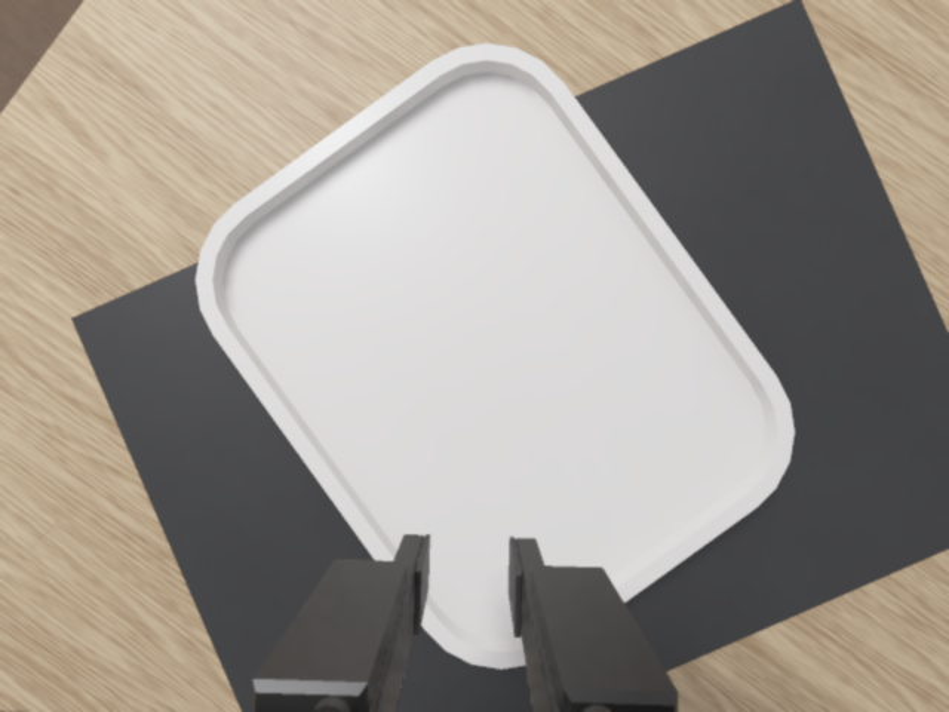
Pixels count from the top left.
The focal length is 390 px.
Need to know: does aligning with the tray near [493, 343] require a leftward move of the jaws? Answer yes or no.
no

Would a 4.5 in advance of the TCP along its approach vector fall short of the tray? Answer yes or no.
no

Report the distance point [788, 668] lies ahead of the fingertips along the gripper's heading. Report lengths in inches.
3.1 in

to reach point [240, 669] do the jaws go right? Answer yes or no.
no

How close are the fingertips to point [8, 169], distance-wise in inches?
11.3 in

